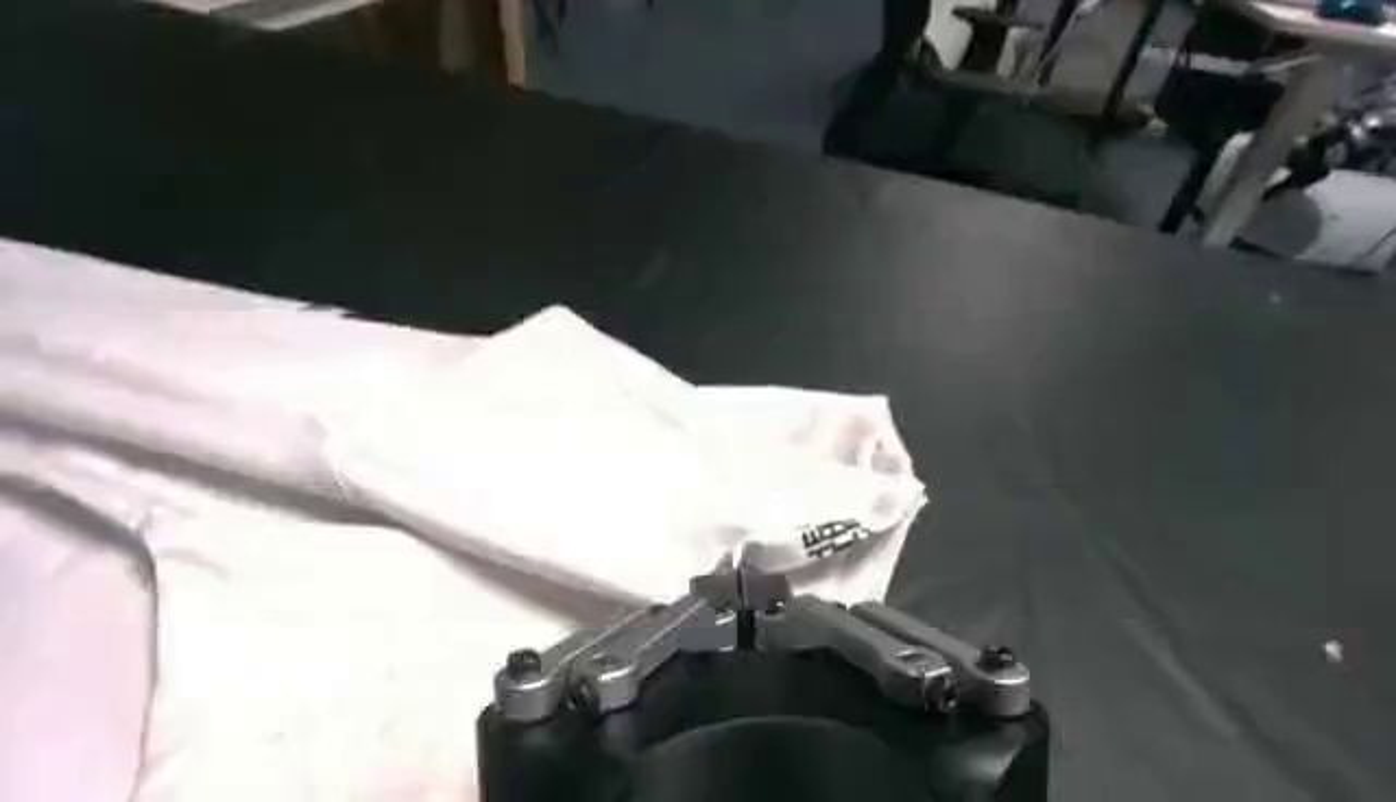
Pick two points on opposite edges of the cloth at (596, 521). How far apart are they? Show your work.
Actual size ≈ 30.3 cm
Opposite edges: (22, 521), (908, 521)
Size in pixels = 908 − 22 = 886 px
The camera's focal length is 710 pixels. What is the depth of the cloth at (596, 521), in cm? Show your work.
Depth = focal length × actual size / size in pixels = 710 × 30.3 / 886 = 24.3 cm
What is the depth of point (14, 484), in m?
0.24
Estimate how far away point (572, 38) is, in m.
3.59
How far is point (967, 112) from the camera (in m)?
1.31
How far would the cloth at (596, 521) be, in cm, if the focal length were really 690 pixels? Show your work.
Depth = focal length × actual size / size in pixels = 690 × 30.3 / 886 = 23.6 cm
